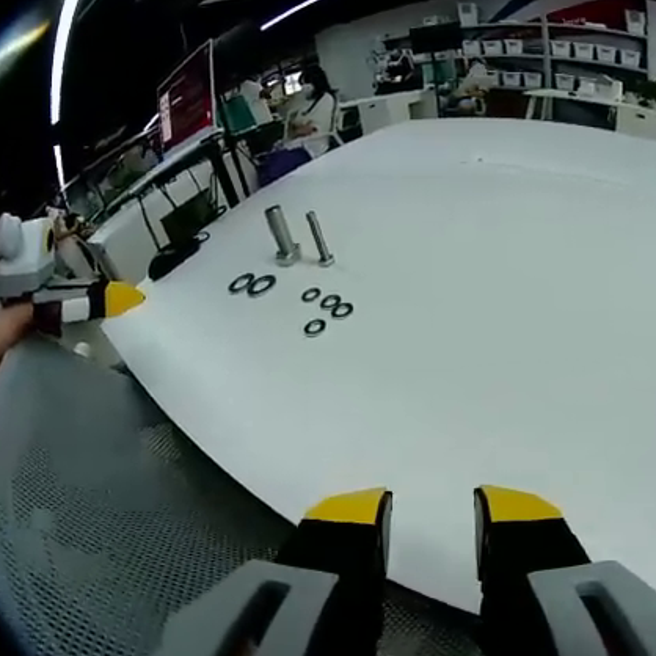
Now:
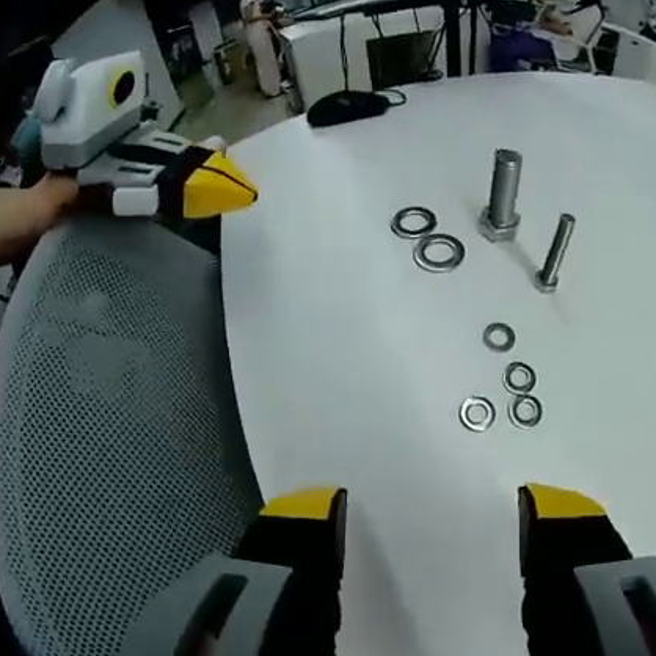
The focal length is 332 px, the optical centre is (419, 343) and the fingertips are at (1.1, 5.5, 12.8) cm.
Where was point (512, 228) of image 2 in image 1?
[295, 250]
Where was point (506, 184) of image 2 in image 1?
[278, 225]
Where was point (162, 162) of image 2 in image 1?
[81, 287]
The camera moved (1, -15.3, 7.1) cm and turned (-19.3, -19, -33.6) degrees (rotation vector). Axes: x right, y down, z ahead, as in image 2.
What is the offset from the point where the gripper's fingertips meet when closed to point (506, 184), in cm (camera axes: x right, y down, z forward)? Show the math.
Same point in image 1: (278, 225)
Lens distortion: too large to triangulate
Depth ≈ 19.0 cm
Right of the camera ≈ 5.6 cm
Down from the camera ≈ -10.2 cm
Offset = (right, down, depth) - fingertips = (5.6, -10.2, 19.0) - (1.1, 5.5, 12.8) = (4.5, -15.7, 6.2) cm
Would the fingertips close on that exact spot? no
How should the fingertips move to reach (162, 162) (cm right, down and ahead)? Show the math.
Same point in image 1: (81, 287)
Lens distortion: too large to triangulate
Depth ≈ 14.3 cm
Right of the camera ≈ -16.9 cm
Down from the camera ≈ -12.0 cm
Offset = (right, down, depth) - fingertips = (-16.9, -12.0, 14.3) - (1.1, 5.5, 12.8) = (-18.0, -17.5, 1.5) cm
Would the fingertips close on that exact spot? no
